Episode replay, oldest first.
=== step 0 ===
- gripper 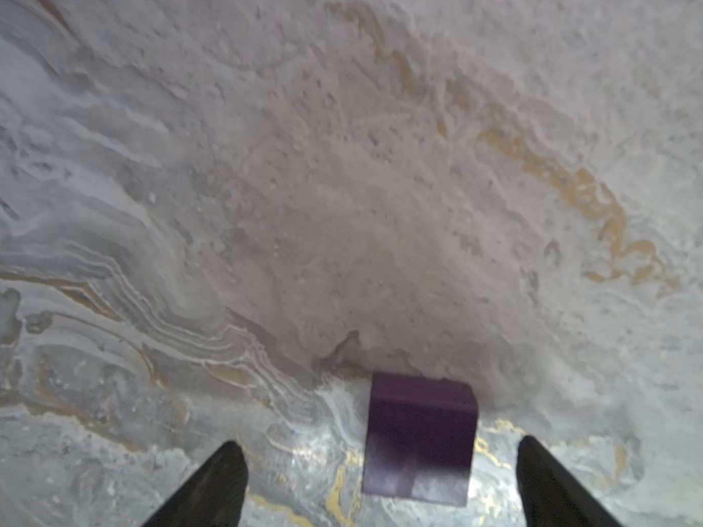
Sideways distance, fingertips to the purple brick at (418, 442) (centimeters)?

1.0cm to the right

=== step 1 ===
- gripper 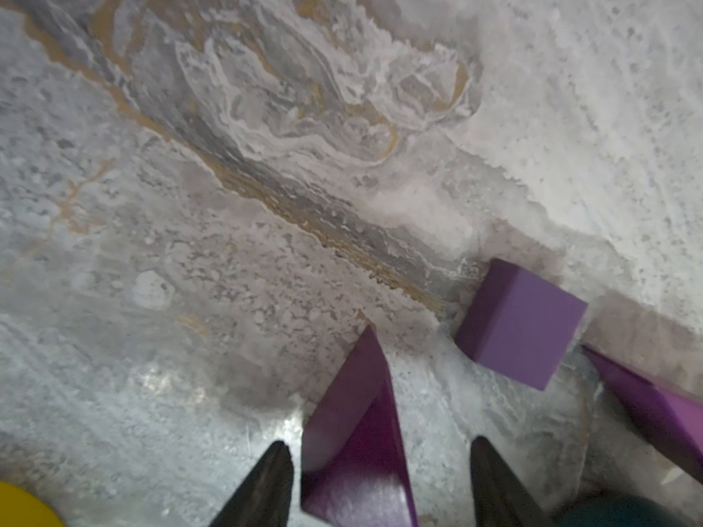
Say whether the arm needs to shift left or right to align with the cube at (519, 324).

Right

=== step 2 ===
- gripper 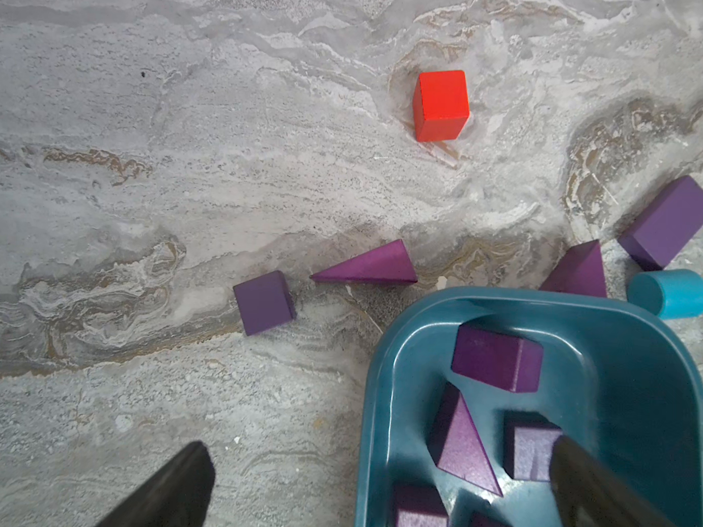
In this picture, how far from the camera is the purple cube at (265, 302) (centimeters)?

20.6cm

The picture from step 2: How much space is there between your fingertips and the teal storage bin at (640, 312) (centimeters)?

14.7cm

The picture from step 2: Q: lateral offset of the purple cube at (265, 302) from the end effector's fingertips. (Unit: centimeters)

6.9cm to the left

